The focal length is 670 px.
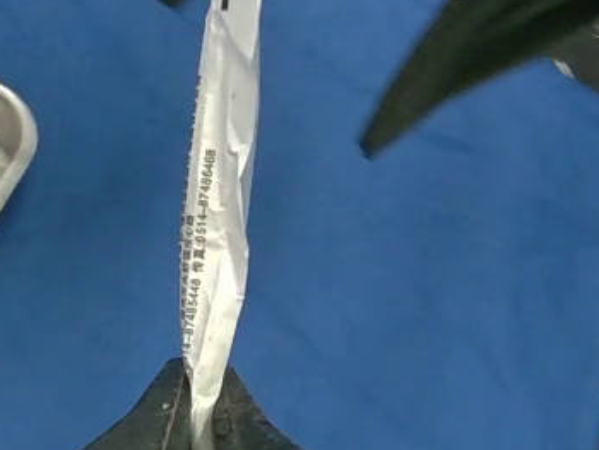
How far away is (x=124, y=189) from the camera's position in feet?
1.181

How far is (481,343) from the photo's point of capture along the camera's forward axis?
0.426 m

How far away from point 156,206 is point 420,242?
0.168 meters

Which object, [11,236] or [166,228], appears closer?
[11,236]

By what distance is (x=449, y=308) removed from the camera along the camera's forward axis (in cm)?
42.5

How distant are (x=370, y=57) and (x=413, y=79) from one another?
295 millimetres

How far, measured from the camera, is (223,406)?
11.3 centimetres

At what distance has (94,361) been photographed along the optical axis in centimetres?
32.1

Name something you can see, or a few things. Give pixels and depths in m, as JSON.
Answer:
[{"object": "packet", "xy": [219, 207], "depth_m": 0.132}]

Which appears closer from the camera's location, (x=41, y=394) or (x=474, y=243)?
(x=41, y=394)

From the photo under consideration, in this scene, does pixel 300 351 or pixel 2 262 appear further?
pixel 300 351

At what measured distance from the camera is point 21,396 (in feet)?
0.986

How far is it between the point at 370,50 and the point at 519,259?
16.9 centimetres

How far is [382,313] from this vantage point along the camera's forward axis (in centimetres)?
40.3

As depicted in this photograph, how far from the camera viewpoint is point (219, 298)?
125mm

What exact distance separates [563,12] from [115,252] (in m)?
0.235

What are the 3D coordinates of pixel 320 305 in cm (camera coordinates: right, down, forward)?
(1.2, 4.6, 38.7)

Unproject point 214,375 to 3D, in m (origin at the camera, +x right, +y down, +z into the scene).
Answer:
(-0.015, 0.027, 0.120)
